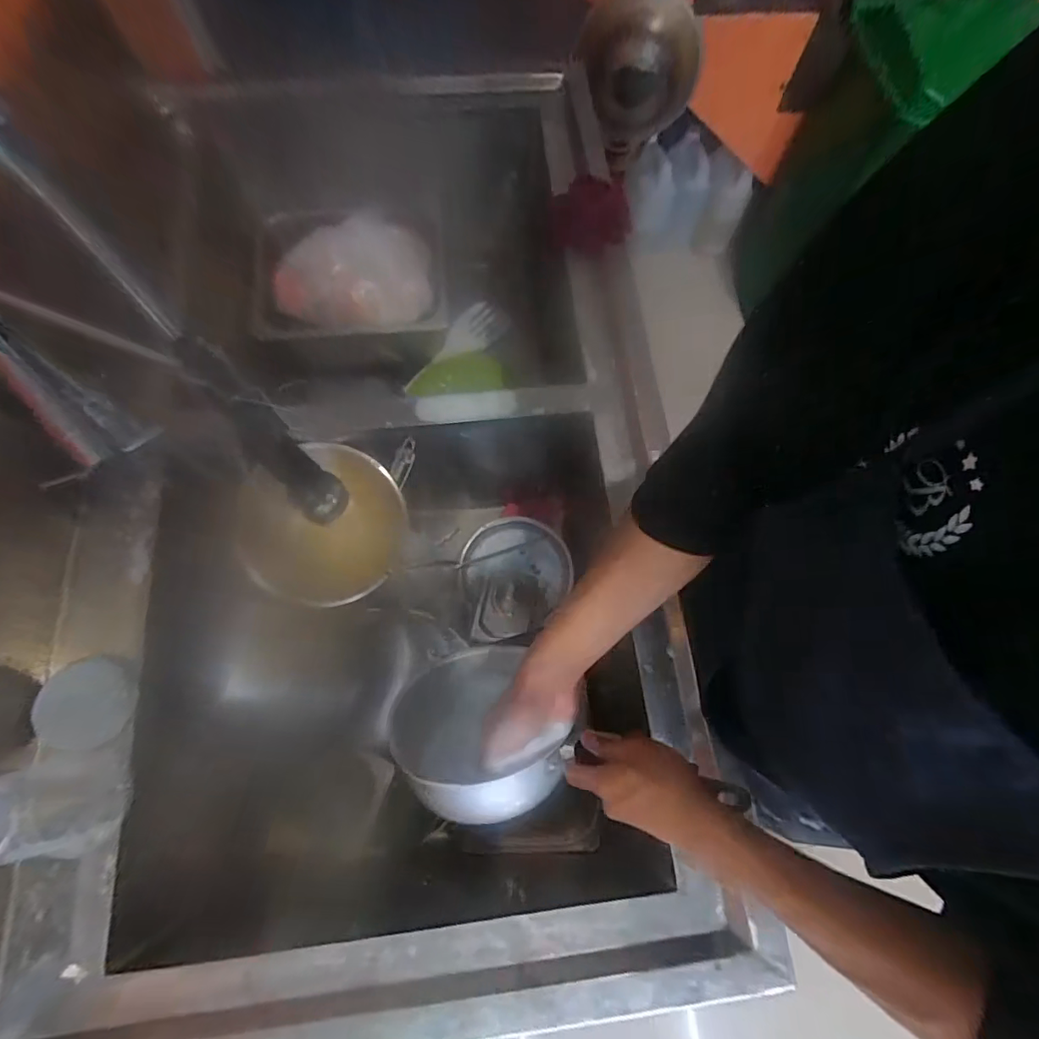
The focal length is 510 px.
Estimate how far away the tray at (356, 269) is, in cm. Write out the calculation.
Edge pixels: (255, 277), (441, 269)
Physical size ~ 31.5 cm
Size in the image = sqrt((441 - 255)**2 + (277 - 269)**2) = 186 px
Distance from the camera = focal length * physical size / size in the image = 510 * 31.5 / 186 = 86.4 cm
